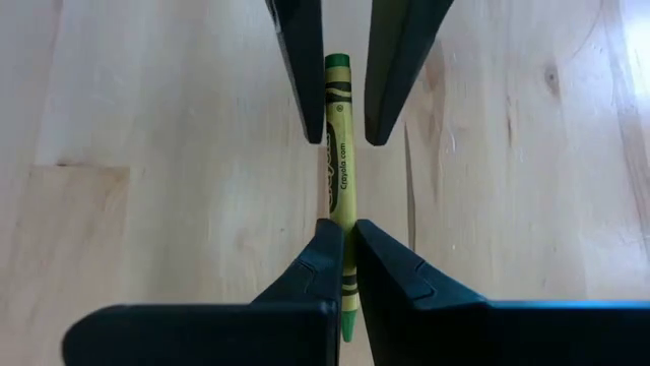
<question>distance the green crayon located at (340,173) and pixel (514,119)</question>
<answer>4.8 inches.</answer>
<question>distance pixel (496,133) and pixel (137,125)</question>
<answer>7.0 inches.</answer>
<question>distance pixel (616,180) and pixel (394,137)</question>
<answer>4.7 inches.</answer>
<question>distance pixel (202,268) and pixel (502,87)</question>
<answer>6.9 inches.</answer>
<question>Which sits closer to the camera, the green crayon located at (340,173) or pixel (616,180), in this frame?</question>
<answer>The green crayon located at (340,173).</answer>
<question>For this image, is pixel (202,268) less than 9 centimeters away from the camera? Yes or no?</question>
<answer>No.</answer>
